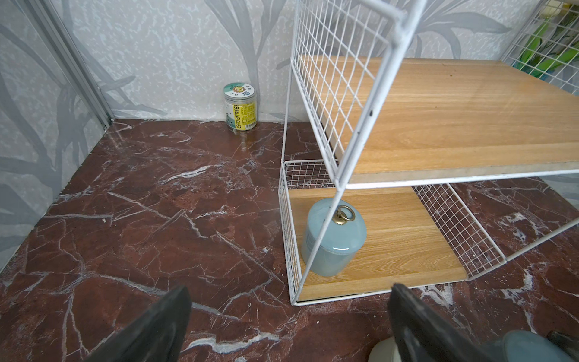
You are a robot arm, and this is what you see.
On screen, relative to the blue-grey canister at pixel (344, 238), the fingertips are lower.
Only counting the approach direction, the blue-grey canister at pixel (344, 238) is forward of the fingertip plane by 5.4 inches.
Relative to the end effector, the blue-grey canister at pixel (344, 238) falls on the right.
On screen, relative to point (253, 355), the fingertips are higher.
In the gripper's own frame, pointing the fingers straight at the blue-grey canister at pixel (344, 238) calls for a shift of 2.8 inches to the right and 3.6 inches down.
